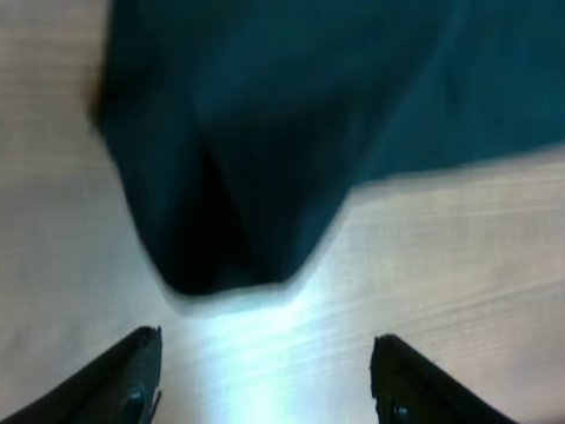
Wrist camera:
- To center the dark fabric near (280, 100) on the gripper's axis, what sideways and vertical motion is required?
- 6 millimetres to the right and 40 millimetres up
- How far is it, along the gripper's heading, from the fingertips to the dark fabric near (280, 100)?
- ~113 millimetres
